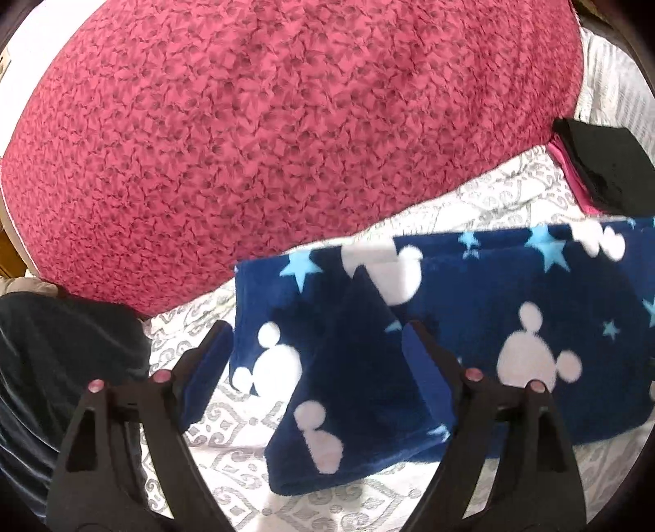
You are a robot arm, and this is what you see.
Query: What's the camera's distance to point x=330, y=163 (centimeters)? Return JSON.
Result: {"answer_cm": 24.1}
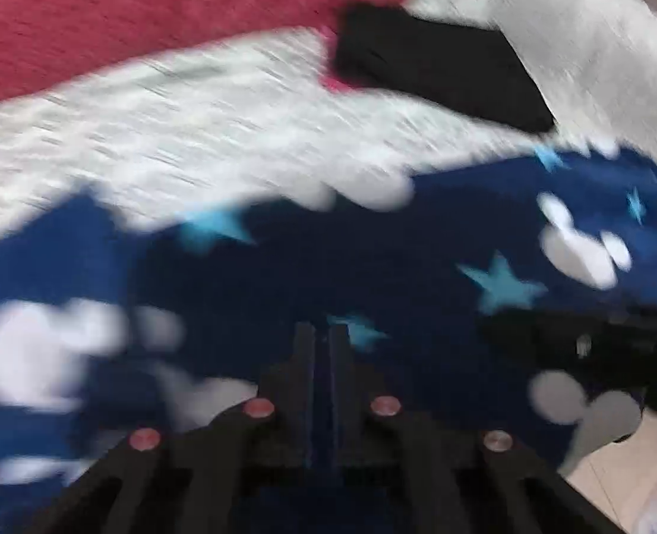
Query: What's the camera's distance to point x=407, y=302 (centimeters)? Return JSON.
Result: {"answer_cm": 17.6}
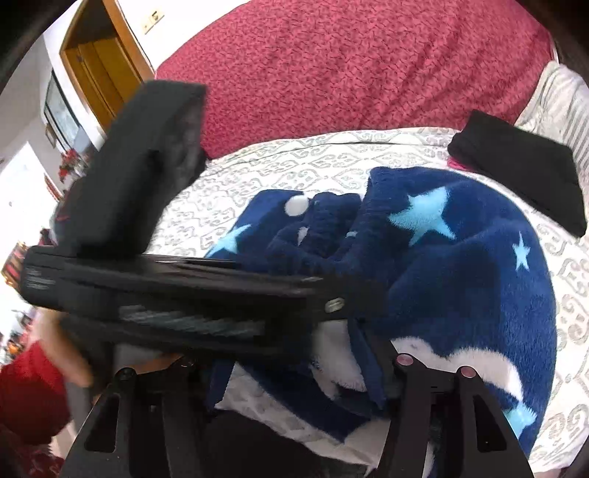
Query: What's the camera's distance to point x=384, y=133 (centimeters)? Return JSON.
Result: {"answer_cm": 42.1}
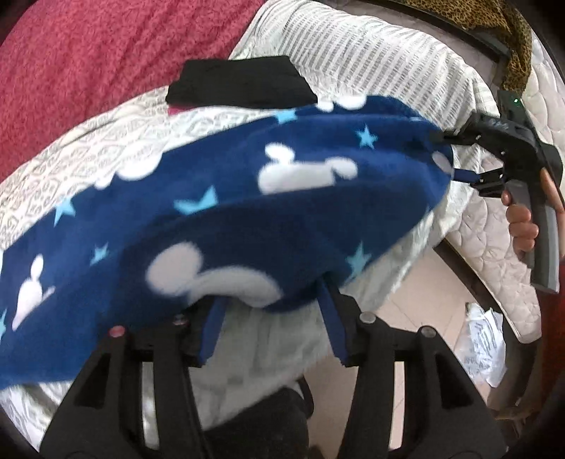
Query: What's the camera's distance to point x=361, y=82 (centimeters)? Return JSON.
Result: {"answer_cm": 37.2}
